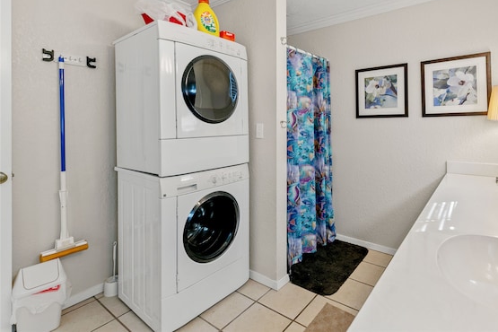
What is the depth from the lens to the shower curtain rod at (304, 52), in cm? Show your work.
Edge pixels: (286, 47), (328, 61)
Physical size across the line of sight ≈ 39.2 cm
Size in the image = sqrt((328 - 286)^2 + (61 - 47)^2) = 44 px
Focal length ≈ 270 px
Distance from the camera = focal length * physical size / size in the image = 270 * 39.2 / 44 = 240.5 cm
